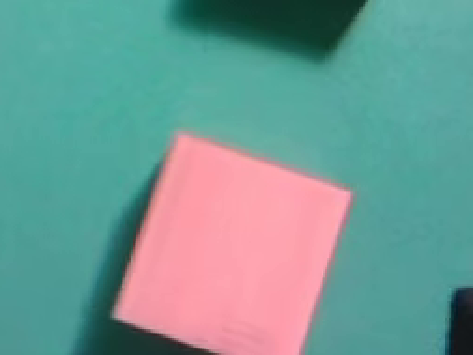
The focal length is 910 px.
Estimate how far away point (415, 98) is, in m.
0.173
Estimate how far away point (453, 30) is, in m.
0.173
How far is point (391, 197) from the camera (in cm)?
17.3
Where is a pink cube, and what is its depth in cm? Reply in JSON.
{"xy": [238, 238], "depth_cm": 15.1}
